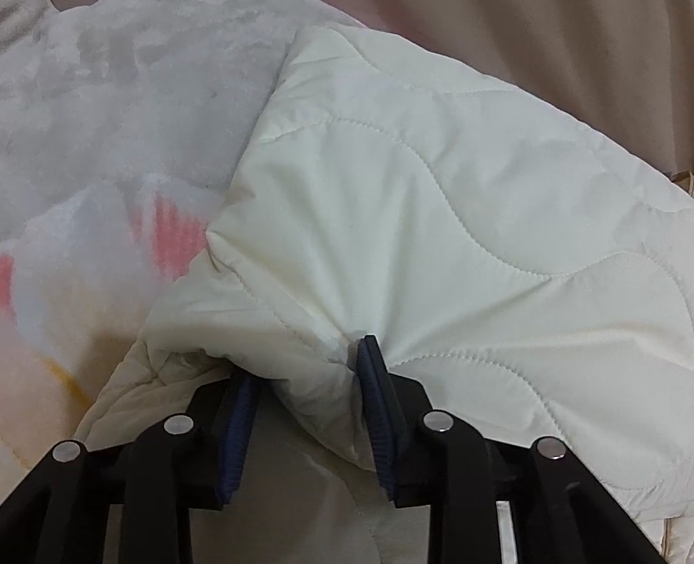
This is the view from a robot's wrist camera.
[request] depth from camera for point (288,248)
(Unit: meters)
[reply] 0.13
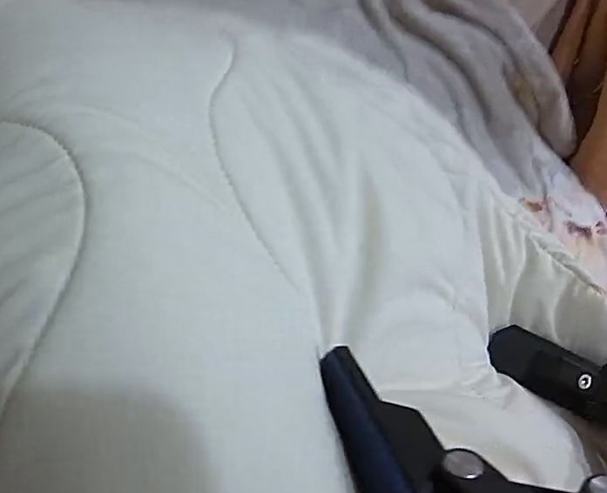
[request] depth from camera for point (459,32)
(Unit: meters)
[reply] 0.58
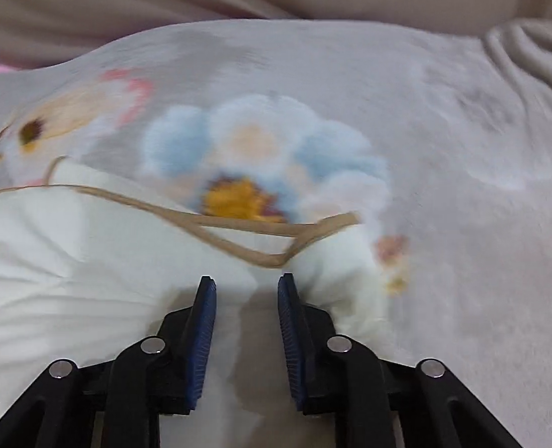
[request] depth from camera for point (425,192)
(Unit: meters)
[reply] 0.19
